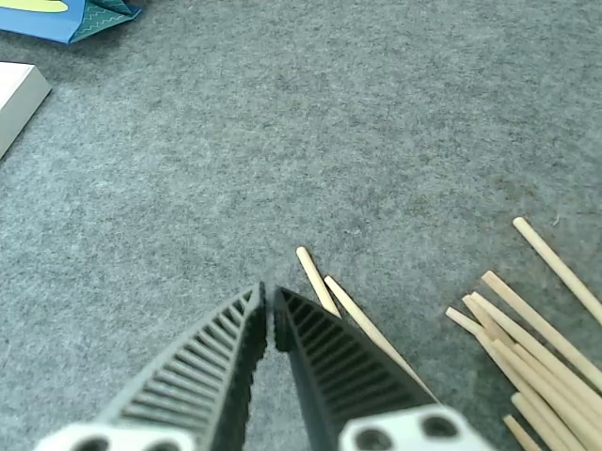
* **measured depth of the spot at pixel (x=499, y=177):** 24 cm.
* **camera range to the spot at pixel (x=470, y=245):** 22 cm.
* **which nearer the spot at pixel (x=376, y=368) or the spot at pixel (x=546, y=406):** The spot at pixel (x=376, y=368).
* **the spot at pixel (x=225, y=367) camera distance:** 9 cm.
